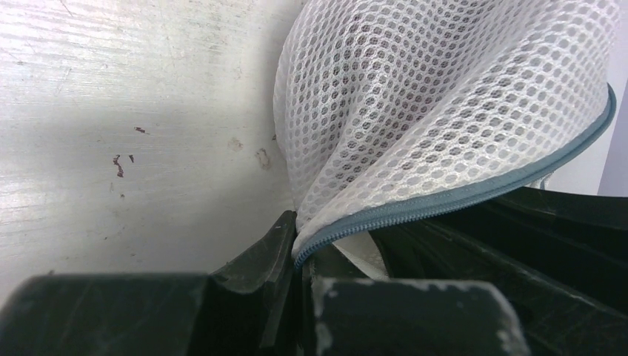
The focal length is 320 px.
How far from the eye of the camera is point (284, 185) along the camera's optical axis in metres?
0.170

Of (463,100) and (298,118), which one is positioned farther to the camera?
(298,118)

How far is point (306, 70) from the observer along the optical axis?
0.125 m

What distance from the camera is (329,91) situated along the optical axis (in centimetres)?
11.8

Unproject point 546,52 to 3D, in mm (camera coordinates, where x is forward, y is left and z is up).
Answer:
(90, -67, 37)

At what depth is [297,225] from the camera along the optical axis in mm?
117

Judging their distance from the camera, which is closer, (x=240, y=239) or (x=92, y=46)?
(x=92, y=46)

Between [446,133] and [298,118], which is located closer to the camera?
[446,133]

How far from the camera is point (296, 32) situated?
131 millimetres

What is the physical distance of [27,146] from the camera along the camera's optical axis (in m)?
0.107

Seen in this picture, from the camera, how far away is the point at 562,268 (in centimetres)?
12.6

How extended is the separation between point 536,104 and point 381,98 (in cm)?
4.5

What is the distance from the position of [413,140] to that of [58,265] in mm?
134

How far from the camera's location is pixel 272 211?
0.169 meters

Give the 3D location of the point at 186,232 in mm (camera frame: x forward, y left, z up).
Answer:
(145, 57, -23)

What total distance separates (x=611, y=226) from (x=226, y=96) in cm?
15.7

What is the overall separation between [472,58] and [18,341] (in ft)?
0.396
